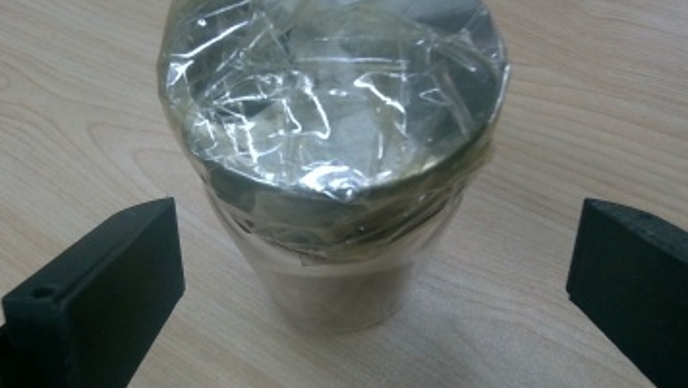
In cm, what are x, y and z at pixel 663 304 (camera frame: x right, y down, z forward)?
(5.4, 1.9, 7.2)

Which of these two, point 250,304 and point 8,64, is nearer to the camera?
point 250,304

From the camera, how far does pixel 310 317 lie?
0.13 m

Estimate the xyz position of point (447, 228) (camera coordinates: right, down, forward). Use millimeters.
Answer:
(37, 13, 153)

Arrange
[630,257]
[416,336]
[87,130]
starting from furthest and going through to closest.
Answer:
[87,130] > [416,336] > [630,257]

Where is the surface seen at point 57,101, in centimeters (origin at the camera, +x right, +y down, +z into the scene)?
(-12.6, -4.1, 18.1)

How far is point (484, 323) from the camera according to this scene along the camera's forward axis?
0.456 feet

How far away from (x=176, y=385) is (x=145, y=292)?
0.228 ft

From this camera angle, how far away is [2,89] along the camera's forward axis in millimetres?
184

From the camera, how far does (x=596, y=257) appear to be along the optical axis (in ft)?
0.28

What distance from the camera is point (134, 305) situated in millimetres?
74

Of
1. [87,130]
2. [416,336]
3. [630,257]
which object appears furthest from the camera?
[87,130]

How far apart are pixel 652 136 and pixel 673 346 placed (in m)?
0.13

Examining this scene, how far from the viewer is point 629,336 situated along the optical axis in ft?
0.26

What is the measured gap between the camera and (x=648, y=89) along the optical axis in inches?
7.13

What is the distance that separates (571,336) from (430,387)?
0.05 meters

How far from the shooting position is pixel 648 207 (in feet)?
0.51

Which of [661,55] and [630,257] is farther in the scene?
[661,55]

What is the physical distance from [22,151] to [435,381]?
182 millimetres

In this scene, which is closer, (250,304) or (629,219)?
(629,219)

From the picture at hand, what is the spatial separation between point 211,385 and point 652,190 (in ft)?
0.56

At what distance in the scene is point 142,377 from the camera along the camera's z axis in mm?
132

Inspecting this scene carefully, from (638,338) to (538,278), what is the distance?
6.9cm
